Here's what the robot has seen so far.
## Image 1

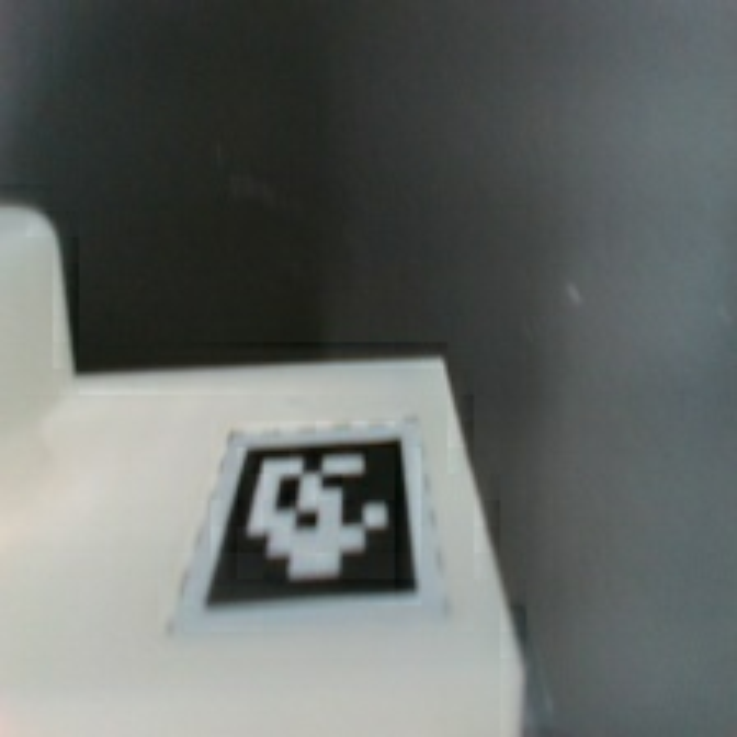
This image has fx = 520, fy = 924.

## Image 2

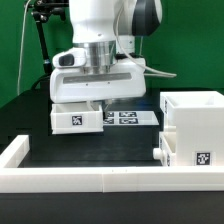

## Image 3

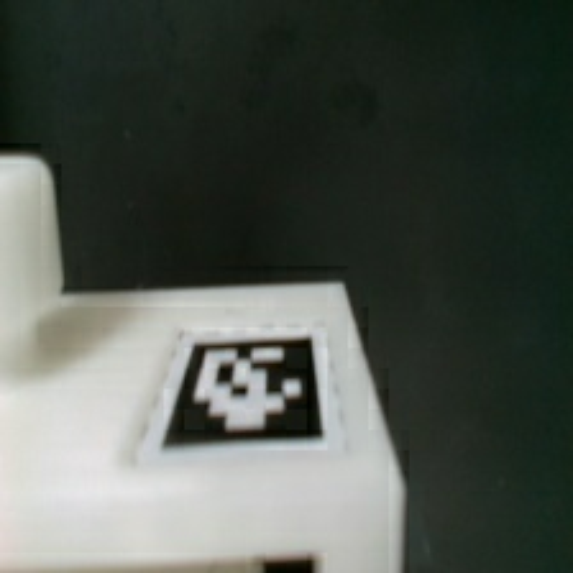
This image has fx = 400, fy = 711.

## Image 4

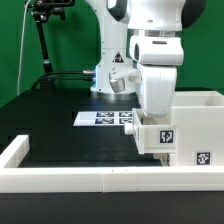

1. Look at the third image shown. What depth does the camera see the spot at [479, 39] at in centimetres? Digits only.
12.5
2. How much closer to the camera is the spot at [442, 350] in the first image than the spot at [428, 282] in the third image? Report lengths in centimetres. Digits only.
2.1
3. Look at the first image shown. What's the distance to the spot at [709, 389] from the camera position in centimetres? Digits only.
12.1
